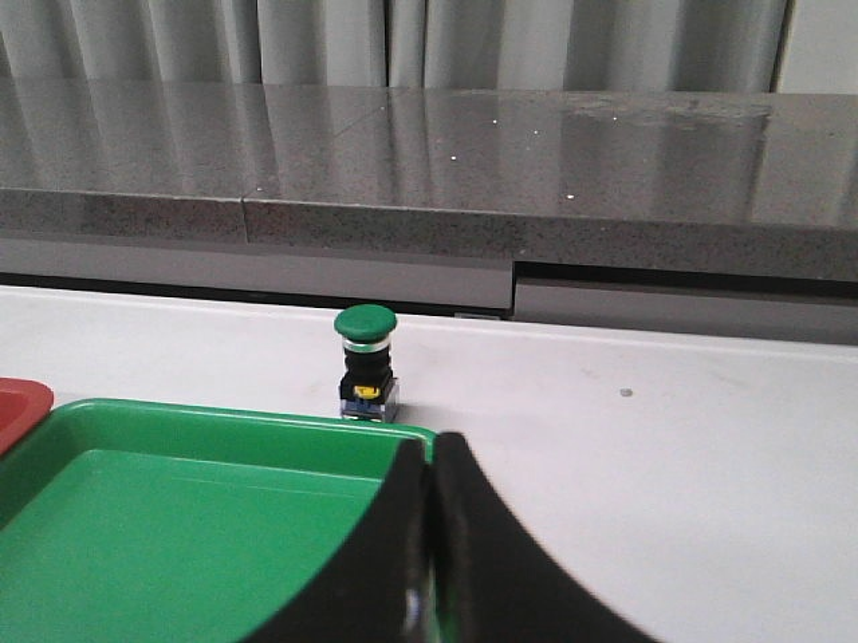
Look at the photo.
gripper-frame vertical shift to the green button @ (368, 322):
Down 77 mm
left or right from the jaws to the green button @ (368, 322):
Left
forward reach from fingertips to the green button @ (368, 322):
270 mm
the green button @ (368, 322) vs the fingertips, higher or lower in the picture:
Higher
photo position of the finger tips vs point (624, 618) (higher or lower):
Higher
